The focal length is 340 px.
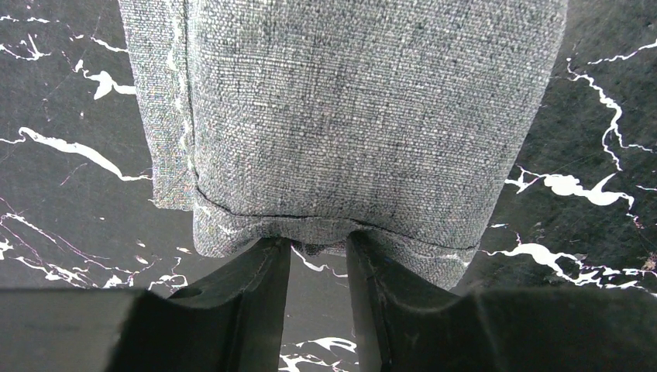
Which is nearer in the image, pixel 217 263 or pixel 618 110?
pixel 618 110

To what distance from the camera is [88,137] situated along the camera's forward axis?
0.482 ft

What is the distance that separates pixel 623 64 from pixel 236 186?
5.11 inches

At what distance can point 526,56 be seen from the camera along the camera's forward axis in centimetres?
8.7

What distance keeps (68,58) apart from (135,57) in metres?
0.030

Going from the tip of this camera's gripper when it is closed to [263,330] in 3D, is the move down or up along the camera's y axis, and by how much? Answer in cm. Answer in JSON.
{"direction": "down", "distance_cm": 1.7}

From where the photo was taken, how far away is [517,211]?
13.6 centimetres

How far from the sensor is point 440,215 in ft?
0.343

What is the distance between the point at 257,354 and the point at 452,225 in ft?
0.227

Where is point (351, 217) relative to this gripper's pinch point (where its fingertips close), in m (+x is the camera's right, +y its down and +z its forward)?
(0.012, -0.009, -0.040)

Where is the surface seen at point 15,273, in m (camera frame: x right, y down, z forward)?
(-0.187, 0.052, 0.202)

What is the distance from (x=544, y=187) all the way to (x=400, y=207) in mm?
67

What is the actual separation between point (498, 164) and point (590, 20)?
0.171 feet

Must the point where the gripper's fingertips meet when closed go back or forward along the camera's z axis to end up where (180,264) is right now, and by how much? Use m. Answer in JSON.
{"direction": "forward", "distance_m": 0.029}

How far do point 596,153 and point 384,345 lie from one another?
0.371ft

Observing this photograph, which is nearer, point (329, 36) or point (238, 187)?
point (329, 36)

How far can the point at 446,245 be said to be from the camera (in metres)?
0.109

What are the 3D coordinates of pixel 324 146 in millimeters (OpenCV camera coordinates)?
(1, -12, 97)

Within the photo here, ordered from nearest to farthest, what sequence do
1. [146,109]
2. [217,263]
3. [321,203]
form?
[321,203], [146,109], [217,263]

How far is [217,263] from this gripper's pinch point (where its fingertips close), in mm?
61

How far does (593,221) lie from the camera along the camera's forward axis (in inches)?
5.25

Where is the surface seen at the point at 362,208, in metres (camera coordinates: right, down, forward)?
(0.013, 0.006, 0.106)

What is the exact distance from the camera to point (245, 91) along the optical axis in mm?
95

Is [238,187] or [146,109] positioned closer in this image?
[238,187]

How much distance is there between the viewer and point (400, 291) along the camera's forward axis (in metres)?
0.076

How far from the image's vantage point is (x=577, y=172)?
12.5cm

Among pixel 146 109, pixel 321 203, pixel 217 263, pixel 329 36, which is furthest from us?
pixel 217 263
